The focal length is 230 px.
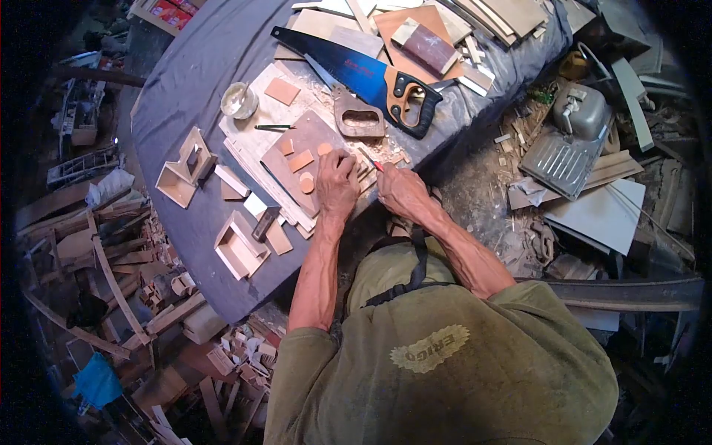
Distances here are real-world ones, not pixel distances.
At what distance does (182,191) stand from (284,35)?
579 millimetres

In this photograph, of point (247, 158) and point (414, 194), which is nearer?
point (414, 194)

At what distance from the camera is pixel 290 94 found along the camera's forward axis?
462 millimetres

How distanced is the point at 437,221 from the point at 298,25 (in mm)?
587

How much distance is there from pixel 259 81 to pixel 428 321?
0.648 metres

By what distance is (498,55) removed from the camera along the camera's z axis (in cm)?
40.8

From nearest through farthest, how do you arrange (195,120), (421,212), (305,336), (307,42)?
(305,336) < (421,212) < (307,42) < (195,120)

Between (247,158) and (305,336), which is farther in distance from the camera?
(247,158)

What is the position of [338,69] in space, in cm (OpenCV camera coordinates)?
(-6.0, -35.4, 44.7)

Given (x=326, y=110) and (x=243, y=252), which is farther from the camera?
(x=243, y=252)

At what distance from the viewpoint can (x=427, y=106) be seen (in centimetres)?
41.5

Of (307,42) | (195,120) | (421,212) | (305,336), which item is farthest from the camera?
(195,120)

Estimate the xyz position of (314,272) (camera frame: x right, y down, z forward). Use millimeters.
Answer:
(-81, 85, 363)

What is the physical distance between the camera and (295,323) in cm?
32.1

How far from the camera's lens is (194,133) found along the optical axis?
1.675 ft

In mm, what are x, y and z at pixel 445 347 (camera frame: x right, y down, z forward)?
(82, 128, 194)

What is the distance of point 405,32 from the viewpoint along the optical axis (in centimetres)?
35.4

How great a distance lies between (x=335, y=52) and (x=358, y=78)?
0.096 m

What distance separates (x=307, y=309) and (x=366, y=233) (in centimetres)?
100.0

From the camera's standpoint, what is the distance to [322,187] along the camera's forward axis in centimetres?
39.4

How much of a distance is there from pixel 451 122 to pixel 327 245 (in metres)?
0.381

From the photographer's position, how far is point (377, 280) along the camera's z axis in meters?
0.431

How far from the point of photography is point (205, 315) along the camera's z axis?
1.405m
